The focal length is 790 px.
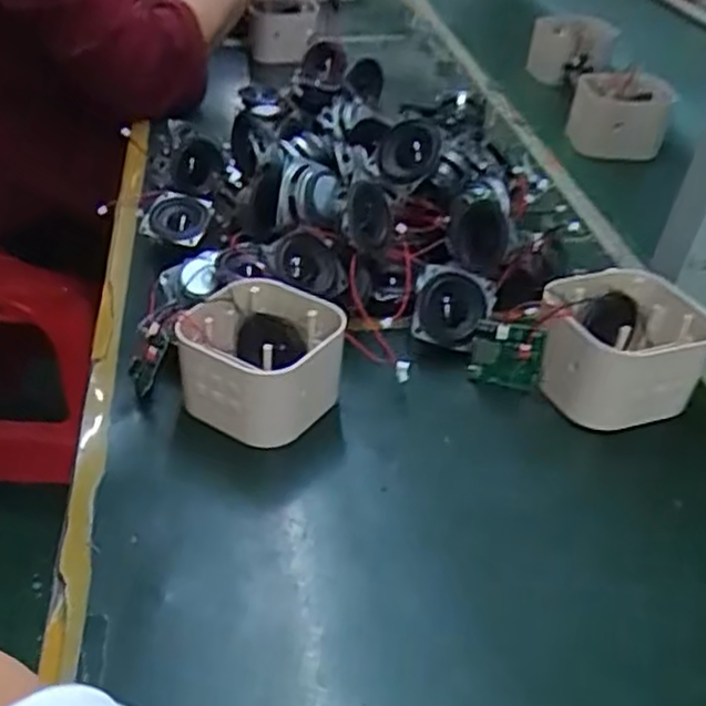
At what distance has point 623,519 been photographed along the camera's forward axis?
1.466ft

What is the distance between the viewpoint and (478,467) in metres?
0.48

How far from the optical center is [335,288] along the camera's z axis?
547mm

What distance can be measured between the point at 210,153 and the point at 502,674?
0.48m

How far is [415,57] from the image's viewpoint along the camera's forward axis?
1.20 meters

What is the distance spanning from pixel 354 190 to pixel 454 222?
3.37 inches

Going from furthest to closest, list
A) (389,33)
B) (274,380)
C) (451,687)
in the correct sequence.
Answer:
(389,33), (274,380), (451,687)

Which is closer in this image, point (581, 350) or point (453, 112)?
point (581, 350)

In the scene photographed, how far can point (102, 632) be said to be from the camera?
367mm

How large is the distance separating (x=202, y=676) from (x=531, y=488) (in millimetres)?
222

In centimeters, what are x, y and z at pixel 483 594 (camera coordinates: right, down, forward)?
(6.7, 12.4, 40.3)

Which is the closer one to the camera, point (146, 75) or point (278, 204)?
point (278, 204)

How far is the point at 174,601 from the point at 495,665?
0.16m

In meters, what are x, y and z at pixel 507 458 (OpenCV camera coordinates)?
(0.092, 0.065, 0.491)

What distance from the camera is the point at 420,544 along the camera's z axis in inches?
16.97

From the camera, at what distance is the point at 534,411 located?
525 mm

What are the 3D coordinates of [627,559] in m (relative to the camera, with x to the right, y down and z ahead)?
(0.142, 0.109, 0.423)

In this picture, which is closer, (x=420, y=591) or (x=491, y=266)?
(x=420, y=591)

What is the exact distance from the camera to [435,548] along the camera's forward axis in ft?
1.41

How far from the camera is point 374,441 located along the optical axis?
1.605 ft

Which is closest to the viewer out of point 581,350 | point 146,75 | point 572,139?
point 581,350

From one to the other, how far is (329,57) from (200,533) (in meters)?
0.60

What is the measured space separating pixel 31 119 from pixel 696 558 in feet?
2.72
